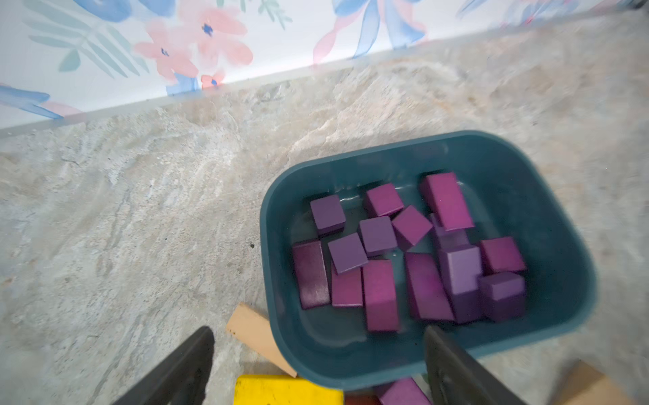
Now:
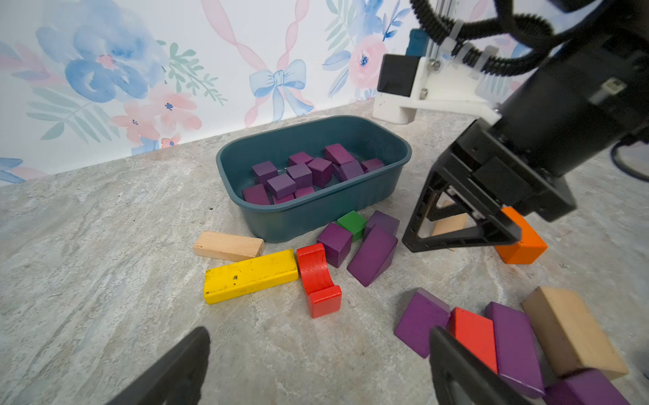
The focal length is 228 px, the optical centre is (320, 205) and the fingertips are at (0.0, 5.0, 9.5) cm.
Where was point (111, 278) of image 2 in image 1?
[142, 331]
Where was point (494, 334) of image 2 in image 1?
out of view
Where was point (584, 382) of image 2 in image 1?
out of view
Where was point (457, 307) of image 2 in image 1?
out of view
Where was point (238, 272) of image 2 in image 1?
[271, 400]
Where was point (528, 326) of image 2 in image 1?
out of view
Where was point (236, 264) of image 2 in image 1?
[271, 382]
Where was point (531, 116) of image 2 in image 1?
out of view
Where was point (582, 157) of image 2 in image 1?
out of view
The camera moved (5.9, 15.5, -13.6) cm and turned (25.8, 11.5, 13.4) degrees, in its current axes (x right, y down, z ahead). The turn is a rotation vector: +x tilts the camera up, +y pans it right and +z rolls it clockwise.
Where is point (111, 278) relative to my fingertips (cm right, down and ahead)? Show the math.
Match in image 1: (142, 331)
Lens distortion: small
With the camera's turn undone = (142, 331) rotated by (-25.8, -11.5, -13.4) degrees = (-39, 728)
Shift in y = 728 − 278 = 450 px
Pixels from centre = 728 − 205 = 523 px
Depth = (focal length × move down − pixels from centre × move ahead) ÷ shift = (228 × 15.5 − 523 × (-13.6)) ÷ 450 = (3534 − (-7112.8)) ÷ 450 = 10646.8 ÷ 450 = 23.7 cm
Right of the camera ≈ -21.8 cm
Down from the camera ≈ 7.2 cm
From the fingertips = (right, down, depth) − fingertips = (-21.8, 7.2, 23.7) − (0.0, 5.0, 9.5) = (-21.8, 2.2, 14.2) cm
Between the fingers? no
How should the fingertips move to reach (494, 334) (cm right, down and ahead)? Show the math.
Match in image 1: out of view, so can't triangulate
Depth ≈ 18.7 cm
Right of the camera ≈ 14.4 cm
Down from the camera ≈ 10.0 cm
From the fingertips = (right, down, depth) − fingertips = (14.4, 10.0, 18.7) − (0.0, 5.0, 9.5) = (14.4, 5.0, 9.2) cm
Between the fingers? no
